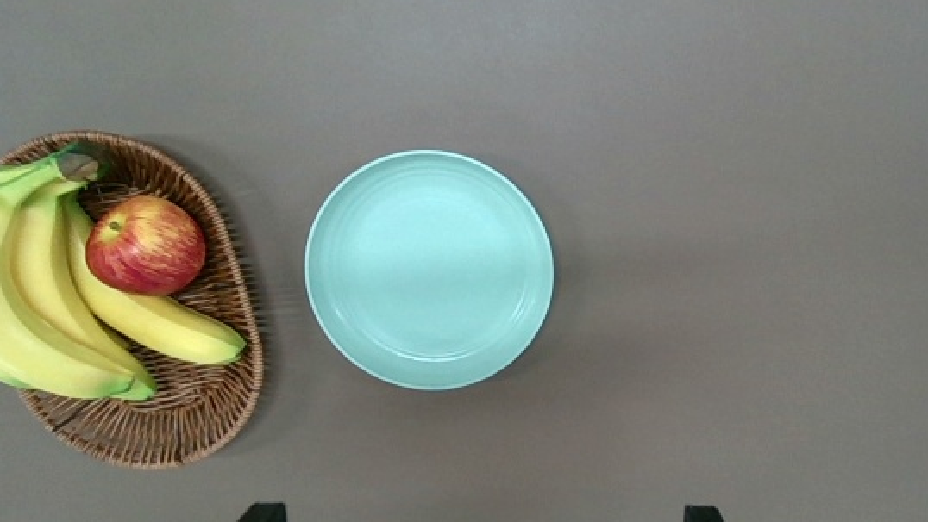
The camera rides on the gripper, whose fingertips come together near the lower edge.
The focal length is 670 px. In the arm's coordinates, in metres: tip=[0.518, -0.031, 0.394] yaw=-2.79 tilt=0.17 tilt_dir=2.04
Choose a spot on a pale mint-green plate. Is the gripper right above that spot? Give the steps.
Pale mint-green plate: at (430, 267)
Spot straight below the gripper: (507, 223)
Error right in the picture ≈ -0.066 m
Error up in the picture ≈ -0.037 m
Picture right, in the arm's axes = (cos(yaw), sin(yaw)) = (cos(-2.79), sin(-2.79)) = (-0.939, -0.344)
Picture up, in the arm's axes = (-sin(yaw), cos(yaw)) = (0.344, -0.939)
Move = error right × picture right + error up × picture up = -0.066 × (-0.939, -0.344) + (-0.037) × (0.344, -0.939) = (0.049, 0.057) m
Goal = tip + move = (0.518, -0.031) + (0.049, 0.057) = (0.567, 0.026) m
Length of the move = √(0.049² + 0.057²) = 0.075 m
Lined up (within 0.02 m)? 0.075 ≥ 0.02, so no
